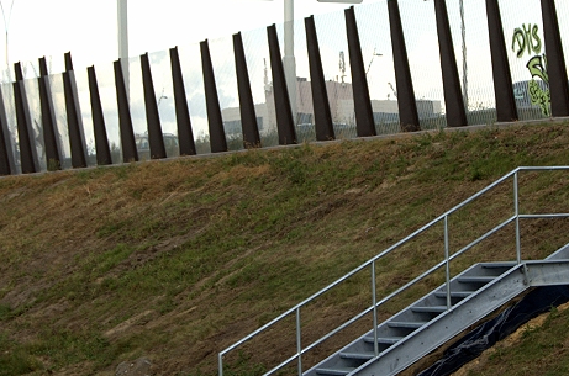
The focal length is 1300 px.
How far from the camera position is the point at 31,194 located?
36.7 metres

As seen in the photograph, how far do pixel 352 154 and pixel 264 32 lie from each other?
28.8ft

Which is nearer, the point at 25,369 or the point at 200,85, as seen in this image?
the point at 25,369

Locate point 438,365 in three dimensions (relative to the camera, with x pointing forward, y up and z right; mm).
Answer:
(13739, -1871, 1626)

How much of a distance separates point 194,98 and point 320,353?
20598mm

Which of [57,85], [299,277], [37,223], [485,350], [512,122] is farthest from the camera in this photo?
[57,85]

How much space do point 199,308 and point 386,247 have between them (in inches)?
123

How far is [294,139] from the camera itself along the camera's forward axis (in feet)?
99.1

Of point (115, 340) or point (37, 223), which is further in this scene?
point (37, 223)

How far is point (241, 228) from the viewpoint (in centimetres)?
2286

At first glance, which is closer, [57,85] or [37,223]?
[37,223]

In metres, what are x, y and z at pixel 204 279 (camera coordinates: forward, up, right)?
(21.04, -1.46, -1.28)

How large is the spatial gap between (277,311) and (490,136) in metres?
5.93

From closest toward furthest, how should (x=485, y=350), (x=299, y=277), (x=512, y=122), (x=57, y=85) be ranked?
1. (x=485, y=350)
2. (x=299, y=277)
3. (x=512, y=122)
4. (x=57, y=85)

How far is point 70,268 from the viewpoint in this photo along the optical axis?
82.5 ft

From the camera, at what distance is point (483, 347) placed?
45.6 feet

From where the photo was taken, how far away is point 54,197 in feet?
110

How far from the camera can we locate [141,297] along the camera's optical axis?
21552mm

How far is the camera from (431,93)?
25491 mm

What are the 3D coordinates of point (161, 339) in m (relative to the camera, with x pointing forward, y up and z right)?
(18.77, -2.16, -1.75)

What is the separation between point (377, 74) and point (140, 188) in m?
6.12

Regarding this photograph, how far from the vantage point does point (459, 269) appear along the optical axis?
16160mm

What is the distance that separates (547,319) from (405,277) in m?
3.01
